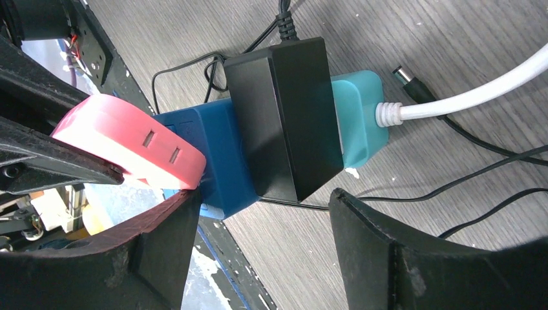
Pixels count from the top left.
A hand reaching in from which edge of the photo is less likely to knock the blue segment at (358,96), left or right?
left
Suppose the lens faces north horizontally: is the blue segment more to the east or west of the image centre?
east
